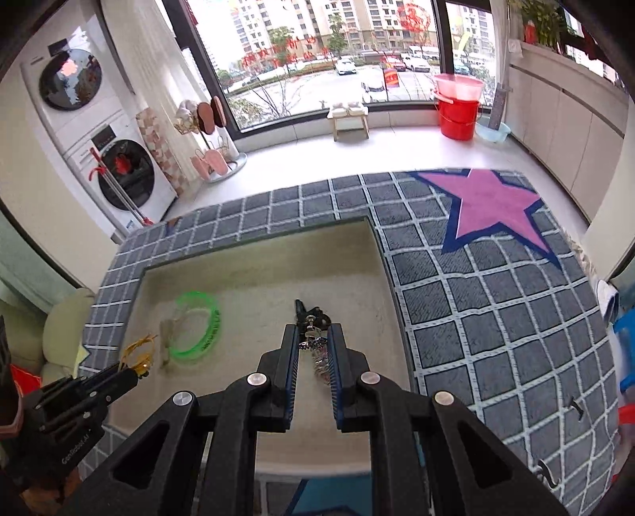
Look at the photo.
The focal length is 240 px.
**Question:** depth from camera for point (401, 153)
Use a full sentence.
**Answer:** Point (401, 153) sits 131.2 centimeters from the camera.

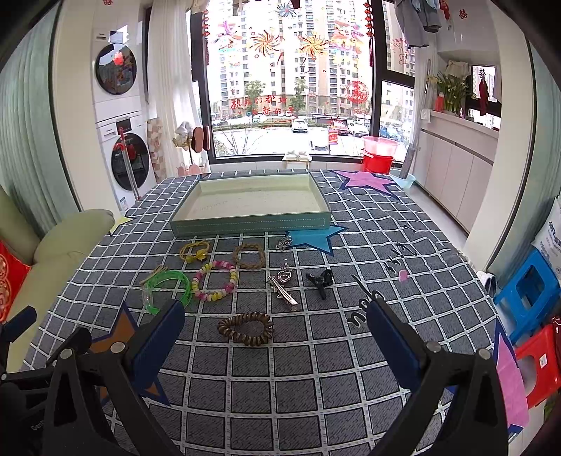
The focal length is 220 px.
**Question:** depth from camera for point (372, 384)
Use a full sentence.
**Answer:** Point (372, 384) sits 16.3 centimeters from the camera.

